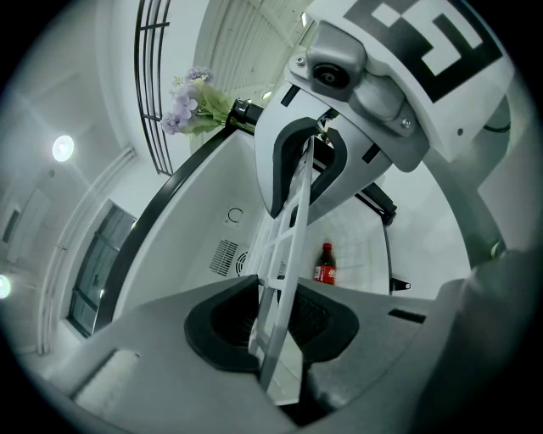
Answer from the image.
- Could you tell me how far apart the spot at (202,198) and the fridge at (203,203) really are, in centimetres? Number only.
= 1.3
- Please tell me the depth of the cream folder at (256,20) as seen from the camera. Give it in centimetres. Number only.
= Not in the image
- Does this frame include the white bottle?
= No
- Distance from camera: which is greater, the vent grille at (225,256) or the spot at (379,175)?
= vent grille at (225,256)
